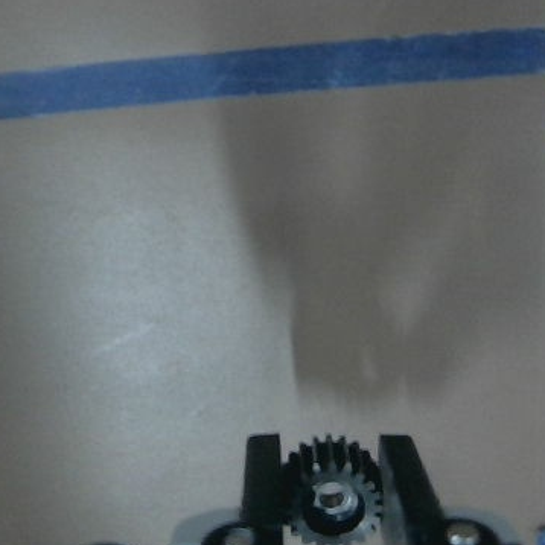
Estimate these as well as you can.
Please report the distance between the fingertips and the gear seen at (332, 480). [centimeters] 0.9 centimeters
